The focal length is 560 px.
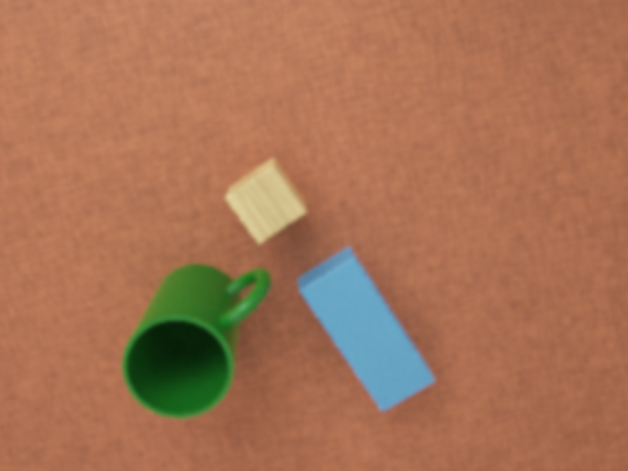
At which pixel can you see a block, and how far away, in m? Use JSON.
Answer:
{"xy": [266, 202], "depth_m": 0.383}

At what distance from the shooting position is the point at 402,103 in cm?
41.0

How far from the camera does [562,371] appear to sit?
0.480 meters

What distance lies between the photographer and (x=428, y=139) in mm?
419

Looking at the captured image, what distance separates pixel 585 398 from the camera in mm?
488

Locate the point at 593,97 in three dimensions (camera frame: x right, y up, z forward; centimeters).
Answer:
(20.4, 10.3, 41.9)

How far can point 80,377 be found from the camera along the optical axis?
0.454 metres

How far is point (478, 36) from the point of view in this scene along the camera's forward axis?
1.314 ft

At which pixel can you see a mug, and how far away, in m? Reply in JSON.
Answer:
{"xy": [183, 350], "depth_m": 0.436}

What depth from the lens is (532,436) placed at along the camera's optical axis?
0.494 metres

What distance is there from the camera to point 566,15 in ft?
1.314

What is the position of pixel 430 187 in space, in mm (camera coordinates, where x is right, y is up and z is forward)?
(87, 38, 429)
